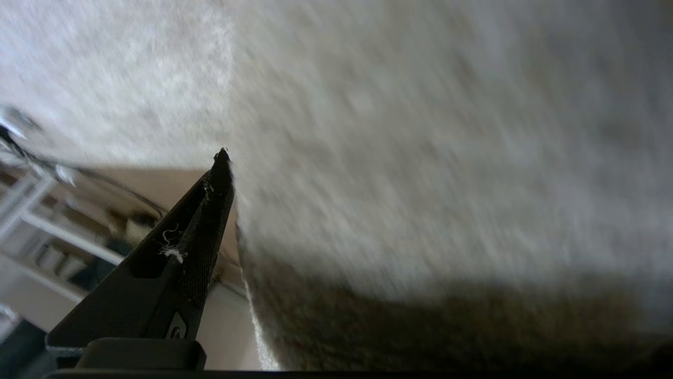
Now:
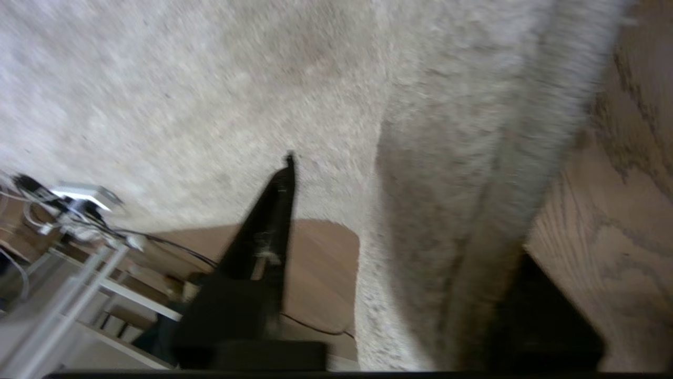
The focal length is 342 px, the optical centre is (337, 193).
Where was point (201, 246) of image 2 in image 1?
[141, 186]
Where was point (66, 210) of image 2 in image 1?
out of view
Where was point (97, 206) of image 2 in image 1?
[8, 131]
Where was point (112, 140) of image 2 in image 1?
[6, 50]
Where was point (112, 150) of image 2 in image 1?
[11, 63]
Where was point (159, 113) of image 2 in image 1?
[56, 21]
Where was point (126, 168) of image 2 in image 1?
[35, 89]
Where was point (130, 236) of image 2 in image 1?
[59, 167]
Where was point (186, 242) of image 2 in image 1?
[124, 180]
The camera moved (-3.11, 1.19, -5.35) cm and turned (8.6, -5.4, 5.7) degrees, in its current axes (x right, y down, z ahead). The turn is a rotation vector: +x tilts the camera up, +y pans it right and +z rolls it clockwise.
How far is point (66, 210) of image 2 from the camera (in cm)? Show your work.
Match in image 1: out of view, so can't triangulate
Depth: about 85.9 cm
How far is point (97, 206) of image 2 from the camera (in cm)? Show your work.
Match in image 1: (8, 131)
Lens distortion: small
Without the rotation = (8, 131) rotated by (-8.6, 5.4, -5.7) degrees = (66, 214)
Shift in x = 66 - 97 = -31 px
Pixels from centre = 66 - 337 = -271 px
Depth = (focal length * move right - pixels from centre * move ahead) / shift = (342 * (-3.11) - (-271) * (-5.35)) / (-31) = (-1063.62 - 1449.85) / (-31) = -2513.47 / (-31) = 81.1 cm
